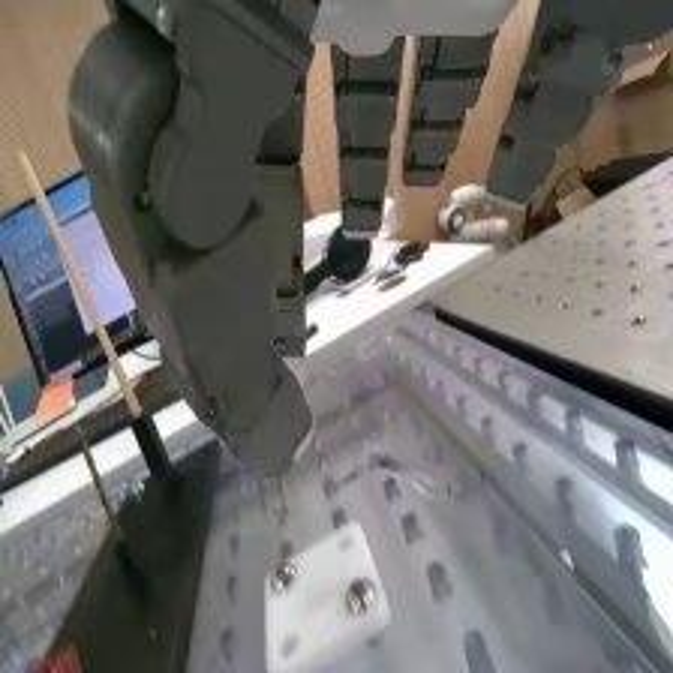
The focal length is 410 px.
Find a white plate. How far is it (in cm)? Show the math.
Position in the image: (328, 605)
Edge pixels: (264, 637), (376, 572)
Span in pixels = sqrt((376 - 264)**2 + (637 - 572)**2) = 129 px
Physical span ~ 4.0 cm
Distance = focal length * physical span / span in pixels = 410 * 4.0 / 129 = 12.7 cm
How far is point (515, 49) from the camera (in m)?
2.627
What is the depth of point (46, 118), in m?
2.339
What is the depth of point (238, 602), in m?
0.163
